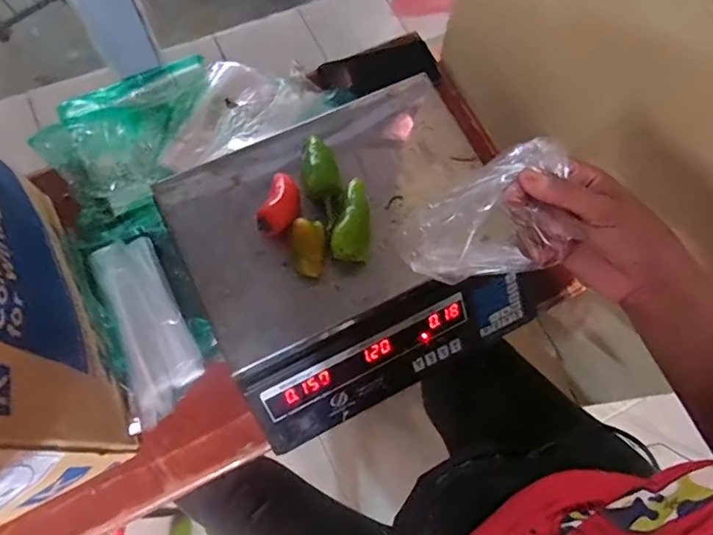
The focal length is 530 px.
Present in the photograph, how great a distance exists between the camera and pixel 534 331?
2.943 ft

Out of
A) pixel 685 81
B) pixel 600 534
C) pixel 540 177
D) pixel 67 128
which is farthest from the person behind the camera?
pixel 67 128

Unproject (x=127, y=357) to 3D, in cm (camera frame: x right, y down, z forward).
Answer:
(-26.1, 10.3, 60.0)

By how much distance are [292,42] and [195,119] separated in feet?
2.134

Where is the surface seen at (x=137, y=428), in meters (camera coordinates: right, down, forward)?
(-0.238, 0.174, 0.572)

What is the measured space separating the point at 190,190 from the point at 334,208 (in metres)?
0.157

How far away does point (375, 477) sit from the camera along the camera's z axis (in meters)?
0.978

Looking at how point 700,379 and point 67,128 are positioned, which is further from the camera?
point 67,128

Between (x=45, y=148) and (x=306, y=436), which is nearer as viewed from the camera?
(x=306, y=436)

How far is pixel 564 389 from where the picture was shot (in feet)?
2.877

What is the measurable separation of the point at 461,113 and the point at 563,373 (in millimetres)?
466

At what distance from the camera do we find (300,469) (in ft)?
3.240

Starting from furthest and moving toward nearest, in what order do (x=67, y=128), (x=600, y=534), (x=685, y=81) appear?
(x=67, y=128) > (x=685, y=81) > (x=600, y=534)

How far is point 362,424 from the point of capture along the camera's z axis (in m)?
0.983

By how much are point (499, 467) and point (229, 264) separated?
1.077 ft

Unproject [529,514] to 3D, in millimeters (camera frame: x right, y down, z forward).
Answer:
(124, 177, 378)

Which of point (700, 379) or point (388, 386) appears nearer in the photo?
point (700, 379)

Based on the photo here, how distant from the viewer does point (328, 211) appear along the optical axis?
1.774 feet

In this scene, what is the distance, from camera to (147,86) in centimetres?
68.8

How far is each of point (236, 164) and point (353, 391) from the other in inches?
11.09

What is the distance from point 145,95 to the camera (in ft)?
2.251

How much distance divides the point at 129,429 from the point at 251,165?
12.45 inches

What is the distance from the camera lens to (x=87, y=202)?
650 mm
